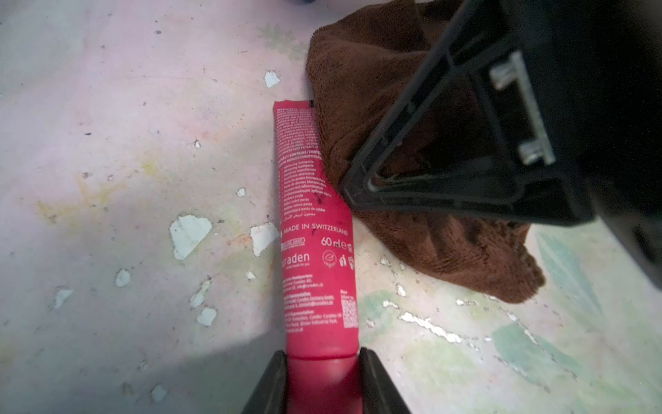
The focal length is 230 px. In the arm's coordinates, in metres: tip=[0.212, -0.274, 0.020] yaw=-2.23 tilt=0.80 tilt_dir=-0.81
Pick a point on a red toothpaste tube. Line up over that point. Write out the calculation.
Red toothpaste tube: at (314, 233)
Where the gripper would land: (324, 352)
Offset right in the image ≈ -0.005 m
Offset up in the image ≈ 0.044 m
Image right, in the arm's axes = (cos(yaw), sin(yaw)) = (cos(-2.23), sin(-2.23)) = (-0.612, -0.790)
Image up, in the arm's axes = (-sin(yaw), cos(yaw)) = (0.790, -0.612)
Move = offset right × image right + offset up × image up = -0.005 × (-0.612, -0.790) + 0.044 × (0.790, -0.612) = (0.038, -0.023) m
New position = tip + move = (0.212, -0.274) + (0.038, -0.023) = (0.250, -0.297) m
Distance to move = √(0.038² + (-0.023)²) = 0.044 m
Lined up already (within 0.02 m)? 0.044 ≥ 0.02, so no
